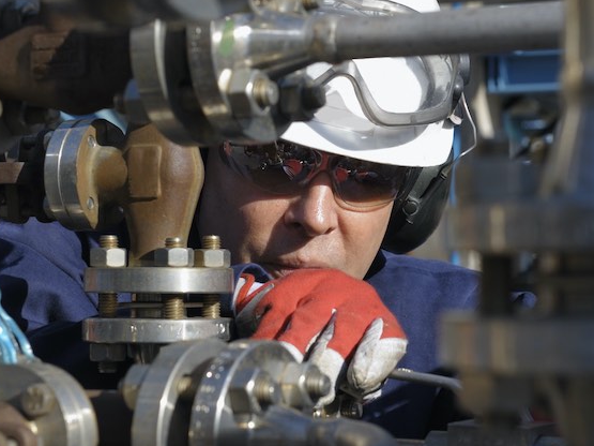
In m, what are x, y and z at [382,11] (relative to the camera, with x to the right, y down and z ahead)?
(0.08, -0.21, 1.24)

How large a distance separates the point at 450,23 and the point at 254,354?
10.5 inches

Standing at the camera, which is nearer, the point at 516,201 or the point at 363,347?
the point at 516,201

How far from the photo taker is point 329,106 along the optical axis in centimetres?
155

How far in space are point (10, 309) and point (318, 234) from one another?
41 centimetres

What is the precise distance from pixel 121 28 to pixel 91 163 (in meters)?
0.36

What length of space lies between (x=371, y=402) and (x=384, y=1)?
1.65 ft

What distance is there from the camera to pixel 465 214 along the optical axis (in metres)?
0.58

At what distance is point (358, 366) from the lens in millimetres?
1249

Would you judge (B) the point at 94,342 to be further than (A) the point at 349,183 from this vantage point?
No

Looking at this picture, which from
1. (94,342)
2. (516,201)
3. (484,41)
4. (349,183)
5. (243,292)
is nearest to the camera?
(516,201)

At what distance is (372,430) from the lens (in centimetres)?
80

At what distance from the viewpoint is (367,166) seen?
65.3 inches

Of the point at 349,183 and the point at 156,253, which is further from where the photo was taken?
the point at 349,183

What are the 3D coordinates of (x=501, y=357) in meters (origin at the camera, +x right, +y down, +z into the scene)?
(0.09, 0.06, 0.55)

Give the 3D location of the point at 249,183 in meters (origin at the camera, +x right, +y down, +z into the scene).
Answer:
(-0.06, -0.05, 1.65)

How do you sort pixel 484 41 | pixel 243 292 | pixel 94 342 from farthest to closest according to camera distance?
1. pixel 243 292
2. pixel 94 342
3. pixel 484 41

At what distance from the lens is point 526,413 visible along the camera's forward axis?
3.43 feet

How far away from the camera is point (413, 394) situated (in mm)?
1507

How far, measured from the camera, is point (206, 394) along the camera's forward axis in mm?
843

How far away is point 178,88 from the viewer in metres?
0.81

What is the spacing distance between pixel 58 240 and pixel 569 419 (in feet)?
3.86

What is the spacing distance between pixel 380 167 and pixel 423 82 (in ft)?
0.51
